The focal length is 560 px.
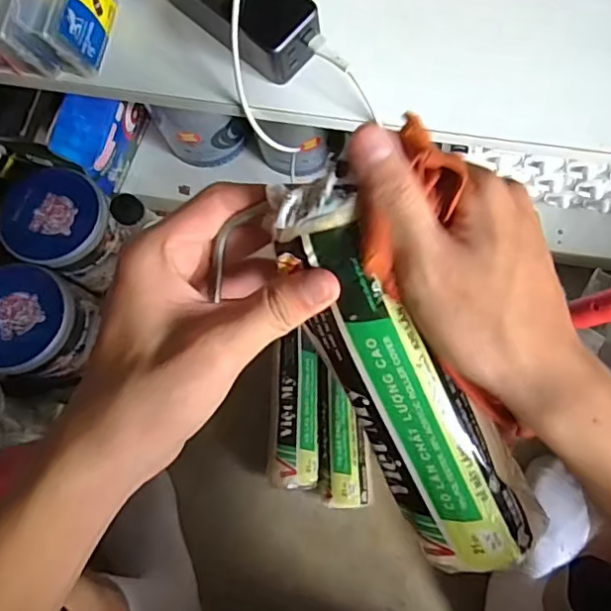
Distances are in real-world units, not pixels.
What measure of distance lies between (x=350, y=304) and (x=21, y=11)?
337 mm

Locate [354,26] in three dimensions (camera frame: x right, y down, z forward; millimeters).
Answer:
(47, -269, 514)

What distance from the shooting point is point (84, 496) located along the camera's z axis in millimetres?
234

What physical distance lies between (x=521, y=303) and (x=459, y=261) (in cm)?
2.9

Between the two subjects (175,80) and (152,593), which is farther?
(152,593)

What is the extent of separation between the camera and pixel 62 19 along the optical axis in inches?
15.98

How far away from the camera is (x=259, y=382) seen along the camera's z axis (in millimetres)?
717

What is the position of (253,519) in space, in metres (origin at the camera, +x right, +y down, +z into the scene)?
(-0.060, 0.257, 0.714)

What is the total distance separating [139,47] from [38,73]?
0.080 metres

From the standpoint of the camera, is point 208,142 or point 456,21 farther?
point 208,142

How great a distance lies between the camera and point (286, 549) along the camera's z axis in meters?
0.703

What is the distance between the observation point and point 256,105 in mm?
451

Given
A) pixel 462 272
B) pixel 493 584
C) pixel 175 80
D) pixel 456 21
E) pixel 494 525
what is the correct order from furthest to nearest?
pixel 493 584 → pixel 456 21 → pixel 175 80 → pixel 494 525 → pixel 462 272

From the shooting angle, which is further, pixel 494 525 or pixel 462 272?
pixel 494 525

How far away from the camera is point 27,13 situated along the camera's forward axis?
39.8 centimetres

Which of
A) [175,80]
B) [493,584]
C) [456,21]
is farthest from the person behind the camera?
[493,584]

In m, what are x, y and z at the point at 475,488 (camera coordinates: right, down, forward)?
(0.081, 0.086, 0.264)

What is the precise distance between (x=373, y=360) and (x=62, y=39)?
341mm

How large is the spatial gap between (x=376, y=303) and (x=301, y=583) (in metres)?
0.560

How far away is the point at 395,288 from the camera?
0.229 meters

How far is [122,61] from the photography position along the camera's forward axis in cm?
45.9

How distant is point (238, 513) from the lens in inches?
28.24

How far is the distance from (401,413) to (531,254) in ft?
0.300
